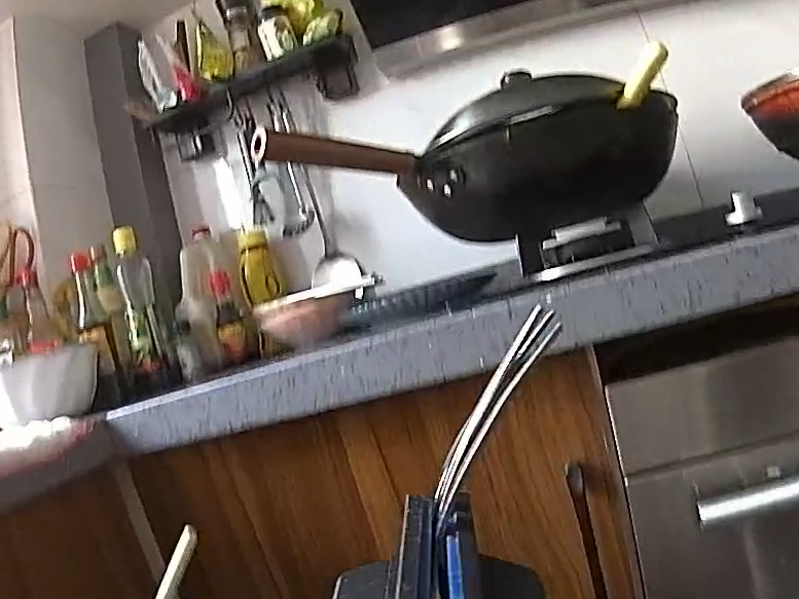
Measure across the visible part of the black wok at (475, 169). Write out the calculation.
Real size ~ 15.8 cm
Endpoints: (461, 108), (492, 244)
Size in pixels = sqrt((492 - 461)**2 + (244 - 108)**2) = 139 px
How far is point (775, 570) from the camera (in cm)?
46.8
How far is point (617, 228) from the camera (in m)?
0.715
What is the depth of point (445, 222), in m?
0.723
